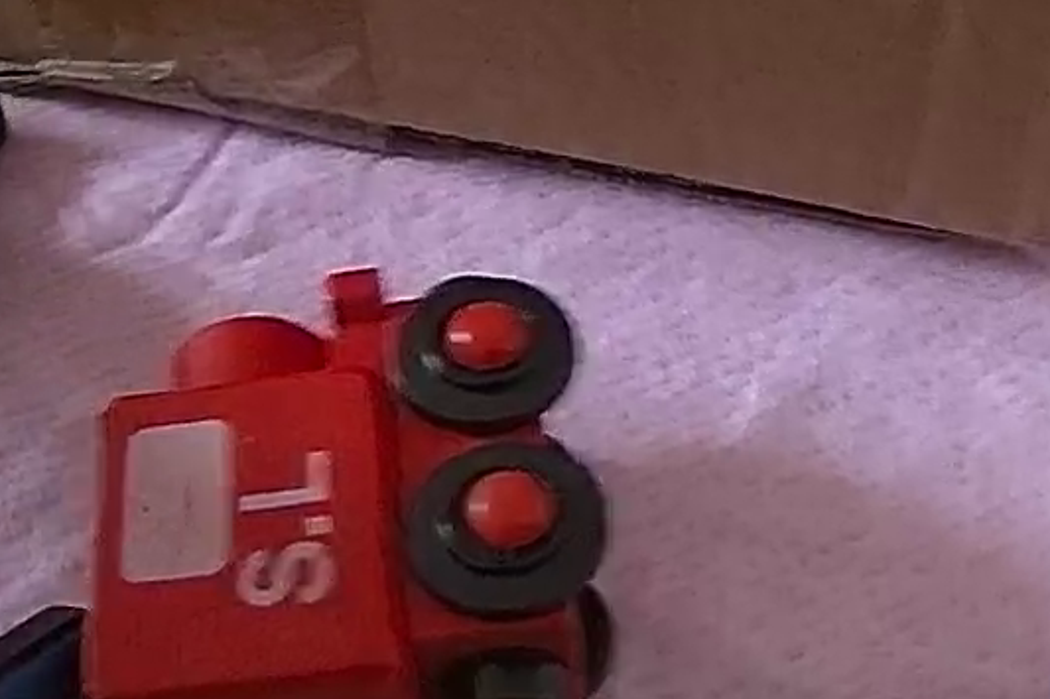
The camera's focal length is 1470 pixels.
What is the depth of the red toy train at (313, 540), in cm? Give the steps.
Actual span ≈ 4.8 cm
Endpoints: (96, 555), (603, 520)
Span in the image = √((603 - 96)² + (555 - 520)²) = 508 px
Depth = focal length · actual span / span in the image = 1470 · 4.8 / 508 = 13.9 cm
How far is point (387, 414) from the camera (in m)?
0.143
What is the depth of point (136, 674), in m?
0.122
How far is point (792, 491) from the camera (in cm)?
17.0
